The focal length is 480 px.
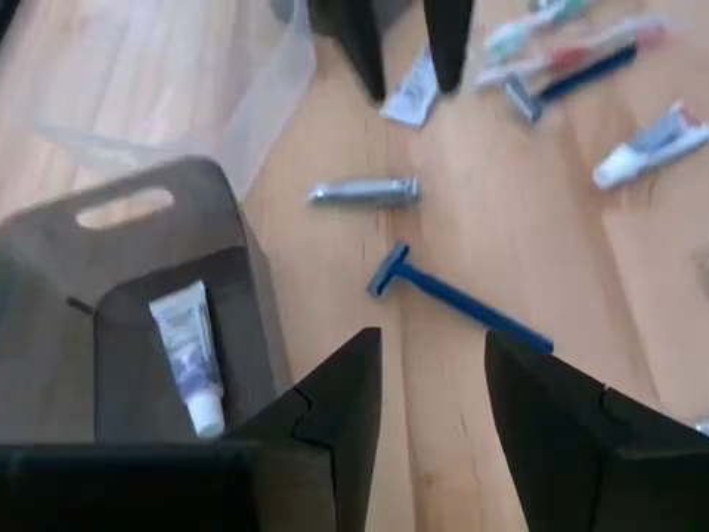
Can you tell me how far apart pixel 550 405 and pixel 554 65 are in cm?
37.7

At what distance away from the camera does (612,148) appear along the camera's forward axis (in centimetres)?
32.6

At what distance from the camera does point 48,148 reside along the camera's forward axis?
1.405 feet

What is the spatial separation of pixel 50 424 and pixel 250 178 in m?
0.200

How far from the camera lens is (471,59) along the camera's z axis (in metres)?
0.391

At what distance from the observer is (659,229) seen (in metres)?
0.290

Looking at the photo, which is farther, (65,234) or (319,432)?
(65,234)

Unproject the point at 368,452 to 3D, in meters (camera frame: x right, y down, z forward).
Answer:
(0.003, 0.035, 0.088)

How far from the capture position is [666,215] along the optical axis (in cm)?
29.4

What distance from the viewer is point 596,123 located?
1.112 feet

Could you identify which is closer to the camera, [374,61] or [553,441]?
[553,441]

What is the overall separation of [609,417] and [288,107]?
14.51 inches

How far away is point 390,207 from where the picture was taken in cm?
33.4

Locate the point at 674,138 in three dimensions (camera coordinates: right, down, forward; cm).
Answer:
(21.9, -8.8, 31.0)

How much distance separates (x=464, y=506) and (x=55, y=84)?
0.503 meters

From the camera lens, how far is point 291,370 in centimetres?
29.0

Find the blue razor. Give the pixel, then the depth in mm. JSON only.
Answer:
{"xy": [455, 296], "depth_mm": 280}

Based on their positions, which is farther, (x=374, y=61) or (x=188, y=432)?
(x=188, y=432)
